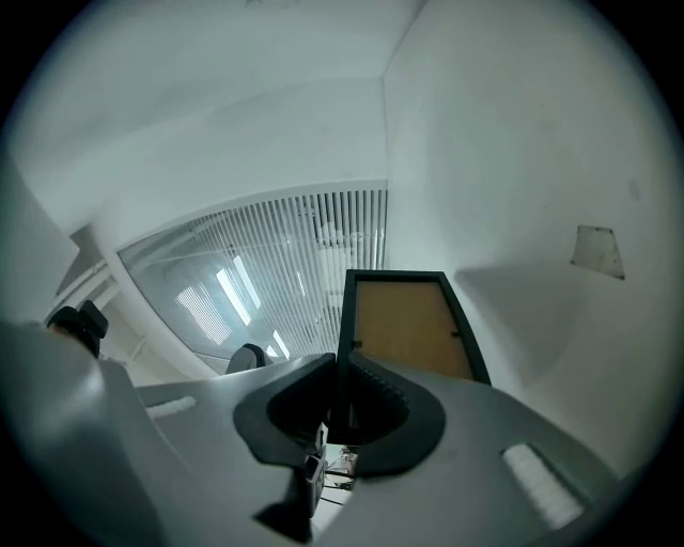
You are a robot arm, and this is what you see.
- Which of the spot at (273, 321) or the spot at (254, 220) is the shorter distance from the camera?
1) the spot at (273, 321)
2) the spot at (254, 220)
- 2) the spot at (254, 220)
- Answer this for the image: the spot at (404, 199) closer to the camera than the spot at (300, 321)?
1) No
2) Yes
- 2) Yes
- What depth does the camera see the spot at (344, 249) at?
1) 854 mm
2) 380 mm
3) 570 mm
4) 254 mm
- 3) 570 mm
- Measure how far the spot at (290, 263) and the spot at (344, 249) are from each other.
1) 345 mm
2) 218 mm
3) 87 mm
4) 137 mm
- 2) 218 mm
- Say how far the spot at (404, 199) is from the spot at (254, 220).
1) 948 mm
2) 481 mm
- 2) 481 mm
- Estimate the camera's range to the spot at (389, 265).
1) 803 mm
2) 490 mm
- 2) 490 mm
